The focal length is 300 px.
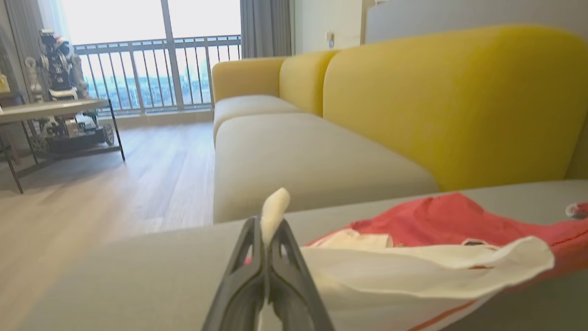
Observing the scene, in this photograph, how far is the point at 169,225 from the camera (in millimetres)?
1228

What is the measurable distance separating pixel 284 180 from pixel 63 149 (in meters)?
2.27

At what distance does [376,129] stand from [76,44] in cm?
344.3

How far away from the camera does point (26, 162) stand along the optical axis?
206.5 centimetres

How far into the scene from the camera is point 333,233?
41.2 cm

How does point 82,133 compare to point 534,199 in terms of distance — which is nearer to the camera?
point 534,199

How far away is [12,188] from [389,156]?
2.10 meters

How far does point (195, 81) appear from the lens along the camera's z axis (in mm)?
3395

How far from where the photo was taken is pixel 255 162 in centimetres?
85.4

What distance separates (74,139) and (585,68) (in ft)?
9.29

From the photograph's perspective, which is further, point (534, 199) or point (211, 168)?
point (211, 168)

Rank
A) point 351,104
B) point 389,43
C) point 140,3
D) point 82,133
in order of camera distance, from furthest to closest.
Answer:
1. point 140,3
2. point 82,133
3. point 351,104
4. point 389,43

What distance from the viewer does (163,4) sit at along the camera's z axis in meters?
3.08

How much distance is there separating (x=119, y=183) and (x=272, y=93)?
4.821ft

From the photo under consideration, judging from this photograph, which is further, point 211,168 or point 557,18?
point 211,168

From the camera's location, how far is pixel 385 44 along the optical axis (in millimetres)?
1139

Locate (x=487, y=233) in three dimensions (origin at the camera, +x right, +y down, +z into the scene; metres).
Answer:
(0.235, 0.083, 0.384)

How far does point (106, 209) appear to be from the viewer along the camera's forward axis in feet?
4.47

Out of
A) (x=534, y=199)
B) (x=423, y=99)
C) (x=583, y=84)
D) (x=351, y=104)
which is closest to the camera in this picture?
(x=534, y=199)

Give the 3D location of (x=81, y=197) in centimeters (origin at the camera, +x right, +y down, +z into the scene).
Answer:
(-113.6, 17.2, 148.5)

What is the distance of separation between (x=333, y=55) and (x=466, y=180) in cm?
109.2

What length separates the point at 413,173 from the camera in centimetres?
80.9

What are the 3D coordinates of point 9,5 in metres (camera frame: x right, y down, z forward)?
(-2.537, -1.450, 2.385)
